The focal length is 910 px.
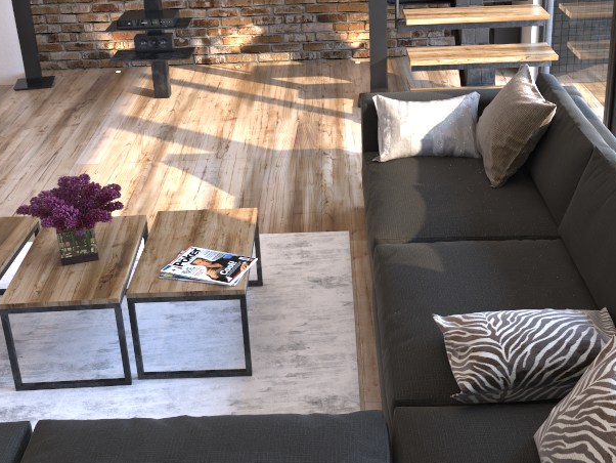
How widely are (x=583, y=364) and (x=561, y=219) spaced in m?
1.06

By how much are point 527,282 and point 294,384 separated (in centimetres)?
86

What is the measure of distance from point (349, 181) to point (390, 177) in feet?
3.07

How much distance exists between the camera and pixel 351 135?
17.5 feet

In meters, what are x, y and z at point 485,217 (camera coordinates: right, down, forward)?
(0.67, -0.05, 3.44)

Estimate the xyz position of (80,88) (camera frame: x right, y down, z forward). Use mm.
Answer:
(-1623, -1018, 6448)

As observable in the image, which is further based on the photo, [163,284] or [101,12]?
[101,12]

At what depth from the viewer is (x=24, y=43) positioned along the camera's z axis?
6408 mm

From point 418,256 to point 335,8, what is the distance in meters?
3.92

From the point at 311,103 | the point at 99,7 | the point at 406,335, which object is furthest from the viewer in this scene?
the point at 99,7

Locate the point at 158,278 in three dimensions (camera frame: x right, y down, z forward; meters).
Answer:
(-0.52, 0.16, 3.15)

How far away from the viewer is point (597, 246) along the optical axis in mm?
2859

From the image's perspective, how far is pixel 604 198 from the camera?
2938mm

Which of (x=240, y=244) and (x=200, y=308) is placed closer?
(x=240, y=244)

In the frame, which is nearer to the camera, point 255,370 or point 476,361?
point 476,361

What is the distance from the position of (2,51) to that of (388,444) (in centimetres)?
549

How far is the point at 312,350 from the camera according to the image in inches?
131

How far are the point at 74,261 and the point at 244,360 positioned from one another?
702 millimetres

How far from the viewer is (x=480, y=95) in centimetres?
406

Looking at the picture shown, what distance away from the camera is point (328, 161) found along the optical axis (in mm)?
4992

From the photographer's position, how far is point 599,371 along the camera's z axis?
206cm

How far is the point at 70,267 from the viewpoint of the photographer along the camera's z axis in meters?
3.24

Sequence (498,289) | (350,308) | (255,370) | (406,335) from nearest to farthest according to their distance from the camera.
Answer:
(406,335) < (498,289) < (255,370) < (350,308)
